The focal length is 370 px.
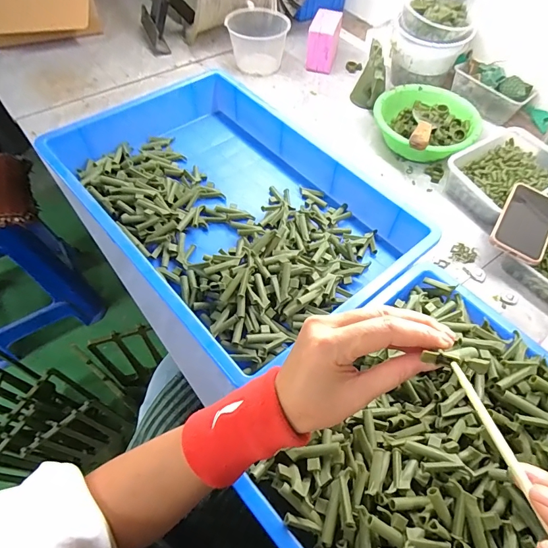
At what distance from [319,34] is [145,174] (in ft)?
1.74

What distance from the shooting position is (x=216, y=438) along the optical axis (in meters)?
0.28

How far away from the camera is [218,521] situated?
0.50m

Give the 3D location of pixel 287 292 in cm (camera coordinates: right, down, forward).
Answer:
(2.0, 2.7, 51.4)

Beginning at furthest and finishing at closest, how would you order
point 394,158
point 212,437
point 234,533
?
1. point 394,158
2. point 234,533
3. point 212,437

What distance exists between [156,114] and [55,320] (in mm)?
874

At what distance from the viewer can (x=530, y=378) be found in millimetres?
381

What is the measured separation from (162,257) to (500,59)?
84.4cm

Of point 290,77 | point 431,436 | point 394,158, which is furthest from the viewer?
point 290,77

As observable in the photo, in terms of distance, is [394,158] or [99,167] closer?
[99,167]

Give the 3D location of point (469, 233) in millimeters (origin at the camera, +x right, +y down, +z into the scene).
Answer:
(345, -69, 644)

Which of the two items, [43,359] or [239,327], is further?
[43,359]

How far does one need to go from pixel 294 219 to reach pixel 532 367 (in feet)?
1.28

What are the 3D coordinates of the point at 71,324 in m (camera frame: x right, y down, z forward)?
(-0.712, 0.184, 1.324)

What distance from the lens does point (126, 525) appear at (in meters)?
0.29

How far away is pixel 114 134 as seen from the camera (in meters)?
0.71

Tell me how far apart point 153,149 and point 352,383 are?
635 mm

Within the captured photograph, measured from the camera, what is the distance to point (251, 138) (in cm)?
77.6

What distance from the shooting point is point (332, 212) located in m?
0.64

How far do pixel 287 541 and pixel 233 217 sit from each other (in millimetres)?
467

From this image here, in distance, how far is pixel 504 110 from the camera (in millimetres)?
811

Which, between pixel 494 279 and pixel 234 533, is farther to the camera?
pixel 494 279

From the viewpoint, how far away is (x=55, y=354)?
1.33 m
